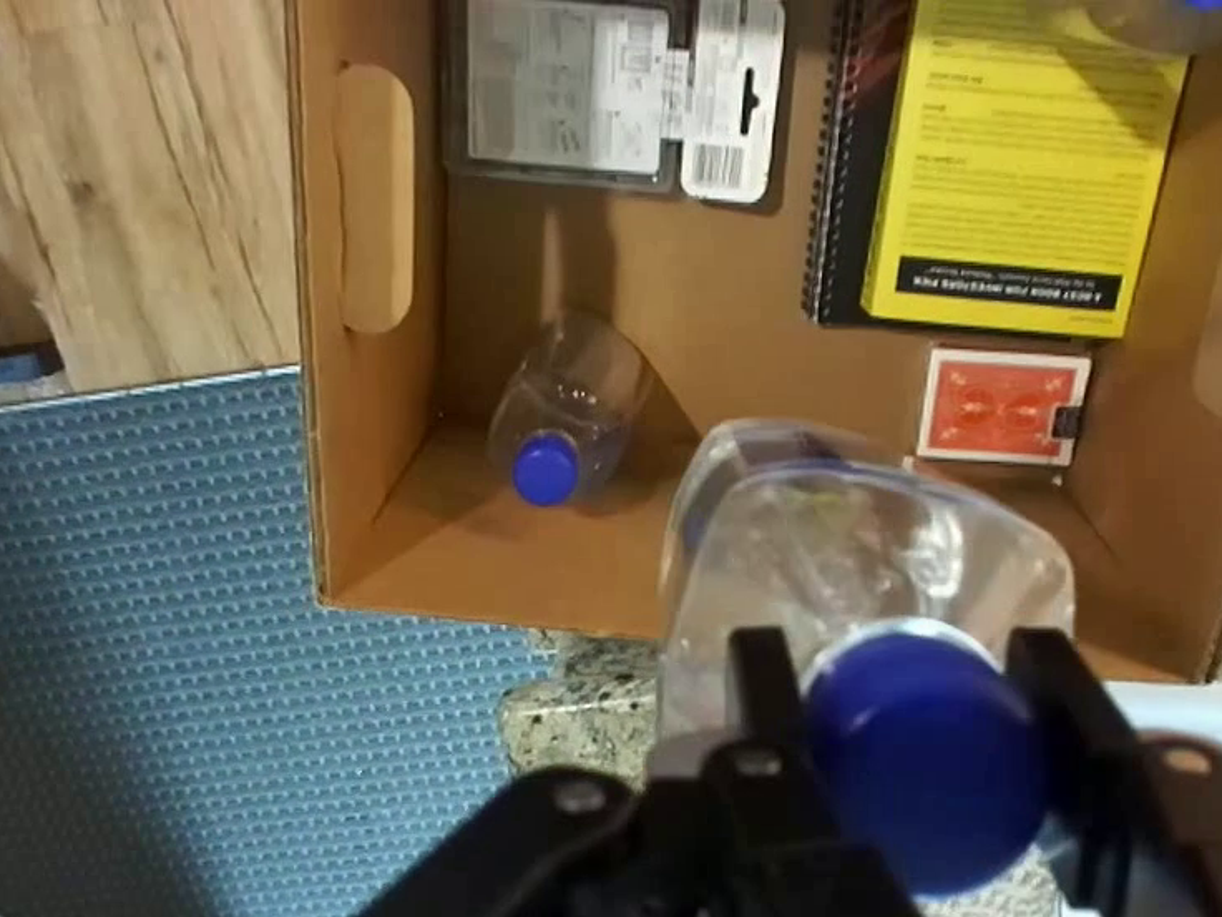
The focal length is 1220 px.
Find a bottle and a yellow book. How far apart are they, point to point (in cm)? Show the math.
Bottle: at (581, 384), depth ~ 60.3 cm
Yellow book: at (1031, 105), depth ~ 61.9 cm
Difference across the image ~ 26.9 cm
Depth difference = 61.9 - 60.3 = 1.6 cm
Straight-line distance = sqrt(difference across the image**2 + depth difference**2) = sqrt(26.9**2 + 1.6**2) = 26.9 cm
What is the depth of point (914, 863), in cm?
14.7
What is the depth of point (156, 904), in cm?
201.4
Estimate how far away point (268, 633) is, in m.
1.775
